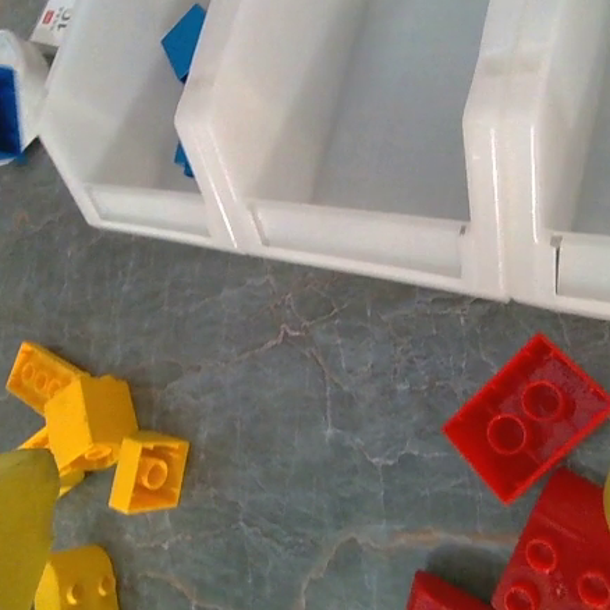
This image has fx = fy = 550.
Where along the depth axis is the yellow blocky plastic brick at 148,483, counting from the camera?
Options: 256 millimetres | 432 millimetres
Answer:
256 millimetres
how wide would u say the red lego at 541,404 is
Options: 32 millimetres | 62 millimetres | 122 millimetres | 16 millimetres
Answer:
32 millimetres
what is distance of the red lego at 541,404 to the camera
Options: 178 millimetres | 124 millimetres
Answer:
178 millimetres
